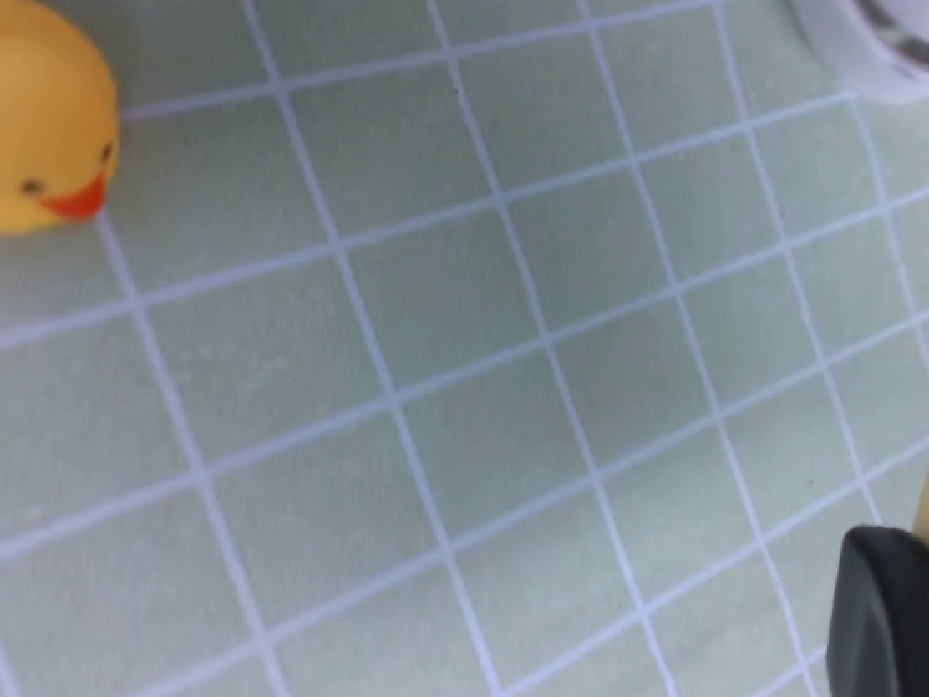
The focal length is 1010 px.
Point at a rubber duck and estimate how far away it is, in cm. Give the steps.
Position in the image: (50, 112)
Opposite edges: (60, 15), (60, 224)
Size in the image = 224 - 15 = 209 px
Real size ~ 4.4 cm
Distance from the camera = focal length * real size / size in the image = 1010 * 4.4 / 209 = 21.3 cm
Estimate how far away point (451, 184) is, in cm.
27.0
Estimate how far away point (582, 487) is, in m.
0.275
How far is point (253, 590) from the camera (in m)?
0.230
